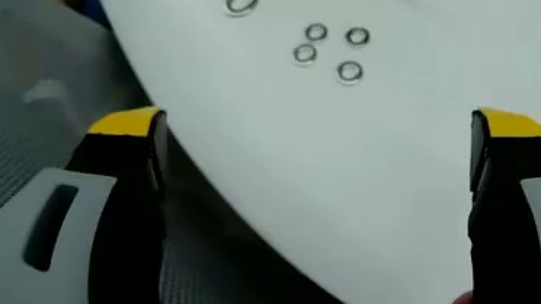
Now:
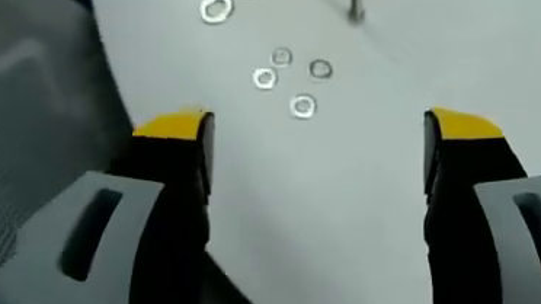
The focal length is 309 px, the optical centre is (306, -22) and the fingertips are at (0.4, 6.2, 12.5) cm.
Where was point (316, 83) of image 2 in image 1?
[357, 49]
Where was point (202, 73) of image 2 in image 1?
[236, 61]
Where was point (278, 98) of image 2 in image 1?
[320, 69]
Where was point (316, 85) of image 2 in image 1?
[357, 51]
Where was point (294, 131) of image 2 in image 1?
[341, 97]
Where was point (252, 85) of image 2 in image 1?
[291, 62]
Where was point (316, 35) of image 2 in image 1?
[346, 7]
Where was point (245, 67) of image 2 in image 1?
[280, 48]
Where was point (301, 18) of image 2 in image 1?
out of view
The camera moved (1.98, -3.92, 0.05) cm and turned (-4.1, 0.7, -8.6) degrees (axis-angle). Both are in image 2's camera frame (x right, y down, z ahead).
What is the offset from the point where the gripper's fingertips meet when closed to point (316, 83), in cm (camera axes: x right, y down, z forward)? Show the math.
Match in image 1: (357, 49)
Lens distortion: small
With the camera's turn undone = (357, 49) rotated by (4.1, -0.7, 8.6) degrees = (343, 32)
Shift in y = 32 - 83 = -51 px
Pixels from centre = 32 - (-22) = 54 px
Depth = (focal length · move down - pixels from centre · move ahead) / shift = (309 · (-3.92) - 54 · 0.05) / (-51) = (-1211.28 - 2.7) / (-51) = -1213.98 / (-51) = 23.8 cm
Right of the camera ≈ 0.8 cm
Down from the camera ≈ 8.4 cm
Offset = (right, down, depth) - fingertips = (0.8, 8.4, 23.8) - (0.4, 6.2, 12.5) = (0.4, 2.2, 11.3) cm
Between the fingers? no
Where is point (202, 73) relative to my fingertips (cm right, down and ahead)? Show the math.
Match in image 1: (236, 61)
Lens distortion: too large to triangulate
Depth ≈ 24.4 cm
Right of the camera ≈ -8.8 cm
Down from the camera ≈ 8.1 cm
Offset = (right, down, depth) - fingertips = (-8.8, 8.1, 24.4) - (0.4, 6.2, 12.5) = (-9.2, 1.9, 11.9) cm
Between the fingers? no
